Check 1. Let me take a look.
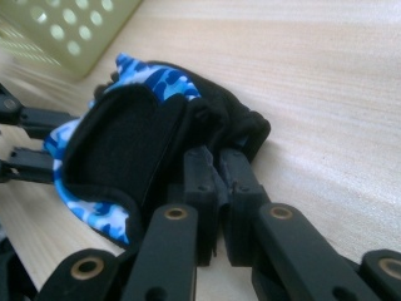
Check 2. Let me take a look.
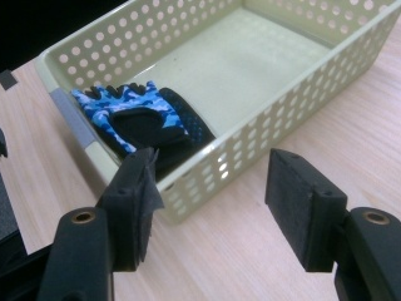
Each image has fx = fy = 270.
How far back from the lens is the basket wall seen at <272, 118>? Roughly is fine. Looks like 21 centimetres.
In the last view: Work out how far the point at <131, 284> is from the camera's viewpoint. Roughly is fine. Its depth is about 22 centimetres.
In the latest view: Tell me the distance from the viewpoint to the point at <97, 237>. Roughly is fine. Roughly 6 centimetres.
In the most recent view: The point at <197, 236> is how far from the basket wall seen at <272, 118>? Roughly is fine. Just about 11 centimetres.
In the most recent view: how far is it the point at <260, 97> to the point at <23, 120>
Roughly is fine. Straight line: 29 centimetres.
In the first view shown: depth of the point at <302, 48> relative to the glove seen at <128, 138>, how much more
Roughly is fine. My estimate is 4 centimetres.
